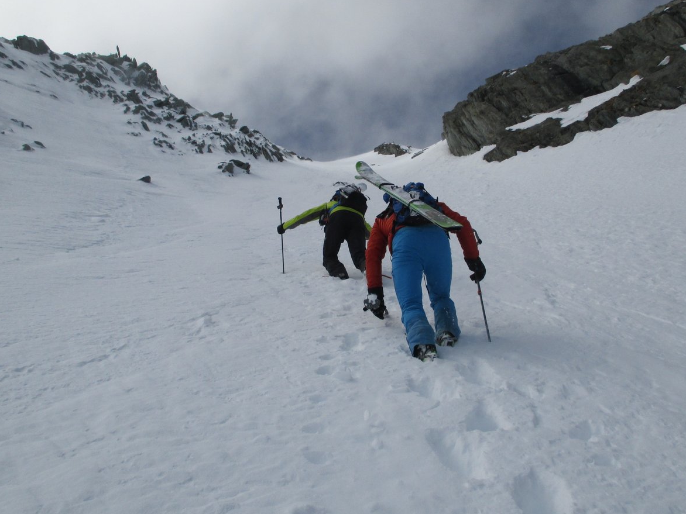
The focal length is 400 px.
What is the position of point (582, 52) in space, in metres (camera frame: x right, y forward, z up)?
(21.57, 34.35, 18.33)

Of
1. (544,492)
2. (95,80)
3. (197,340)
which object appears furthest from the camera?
(95,80)

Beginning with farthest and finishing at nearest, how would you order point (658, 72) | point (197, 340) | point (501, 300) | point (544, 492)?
1. point (658, 72)
2. point (501, 300)
3. point (197, 340)
4. point (544, 492)

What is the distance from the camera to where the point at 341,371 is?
143 inches

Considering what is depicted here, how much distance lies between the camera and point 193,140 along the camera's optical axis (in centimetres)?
3981

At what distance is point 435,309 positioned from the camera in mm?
4405

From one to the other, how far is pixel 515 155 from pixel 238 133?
39.2 meters

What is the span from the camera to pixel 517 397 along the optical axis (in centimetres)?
315

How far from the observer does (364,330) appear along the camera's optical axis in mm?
4664

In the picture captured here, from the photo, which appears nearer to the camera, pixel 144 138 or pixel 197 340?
pixel 197 340

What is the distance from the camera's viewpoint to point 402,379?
3.49 metres

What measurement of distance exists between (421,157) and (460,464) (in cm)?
5121

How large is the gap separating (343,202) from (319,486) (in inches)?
229

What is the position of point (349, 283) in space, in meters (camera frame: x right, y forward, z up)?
(0.12, 6.64, -0.43)

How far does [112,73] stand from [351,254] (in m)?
70.8

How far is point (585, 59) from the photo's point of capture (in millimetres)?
33883

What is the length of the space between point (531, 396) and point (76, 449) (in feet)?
10.4

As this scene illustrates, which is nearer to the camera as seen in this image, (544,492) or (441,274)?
(544,492)

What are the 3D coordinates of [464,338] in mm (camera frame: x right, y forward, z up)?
(1363, 4434, -902)

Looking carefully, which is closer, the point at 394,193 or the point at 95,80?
the point at 394,193

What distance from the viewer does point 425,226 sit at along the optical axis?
4.57m

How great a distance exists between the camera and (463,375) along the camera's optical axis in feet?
11.6

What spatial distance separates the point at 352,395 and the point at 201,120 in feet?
194
